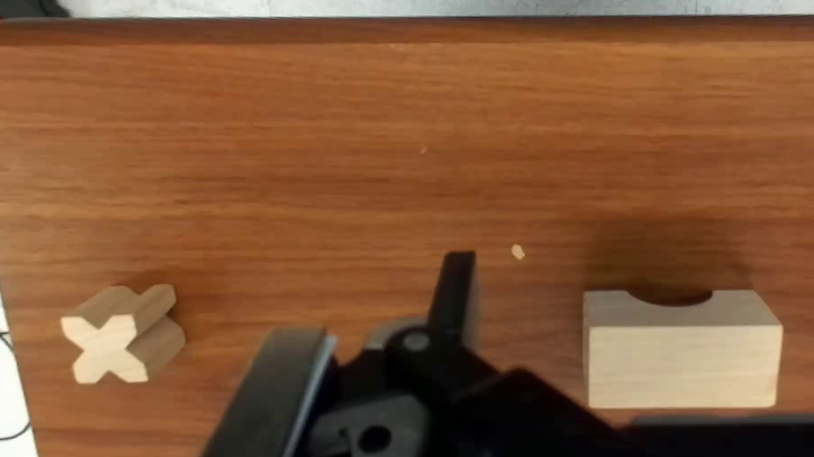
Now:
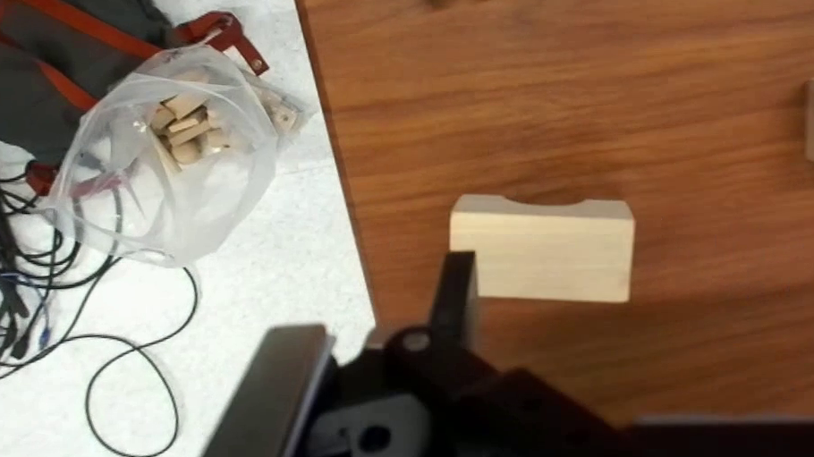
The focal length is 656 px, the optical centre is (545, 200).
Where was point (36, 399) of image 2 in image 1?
out of view
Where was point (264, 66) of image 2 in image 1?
hidden
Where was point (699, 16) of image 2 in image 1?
hidden
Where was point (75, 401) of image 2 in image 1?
out of view
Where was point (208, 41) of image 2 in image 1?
hidden
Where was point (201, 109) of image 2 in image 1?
hidden
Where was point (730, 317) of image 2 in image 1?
out of view
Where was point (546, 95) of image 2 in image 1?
hidden
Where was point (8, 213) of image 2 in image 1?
out of view
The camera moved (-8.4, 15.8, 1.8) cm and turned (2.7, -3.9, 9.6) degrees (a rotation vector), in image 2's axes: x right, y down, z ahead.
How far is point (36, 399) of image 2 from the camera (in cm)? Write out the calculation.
Match in image 1: out of view, so can't triangulate
Depth by eye ≈ 108.7 cm
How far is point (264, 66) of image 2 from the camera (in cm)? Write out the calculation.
Match in image 1: hidden, so can't triangulate
Depth by eye ≈ 95.9 cm
